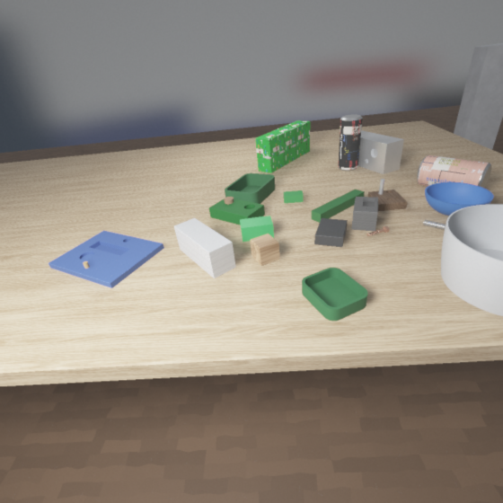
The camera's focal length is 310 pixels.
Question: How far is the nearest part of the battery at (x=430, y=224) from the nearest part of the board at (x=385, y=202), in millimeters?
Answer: 66

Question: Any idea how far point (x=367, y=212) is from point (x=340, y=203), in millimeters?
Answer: 89

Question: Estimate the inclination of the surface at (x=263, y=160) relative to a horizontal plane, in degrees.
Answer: 90

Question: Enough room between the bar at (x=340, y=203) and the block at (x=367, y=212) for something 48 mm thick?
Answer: Nope

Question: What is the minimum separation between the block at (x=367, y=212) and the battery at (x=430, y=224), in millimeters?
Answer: 80

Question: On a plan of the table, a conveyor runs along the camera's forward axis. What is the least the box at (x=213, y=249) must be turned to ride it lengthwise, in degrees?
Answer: 34

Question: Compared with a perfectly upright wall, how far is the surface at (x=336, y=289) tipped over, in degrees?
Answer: 90

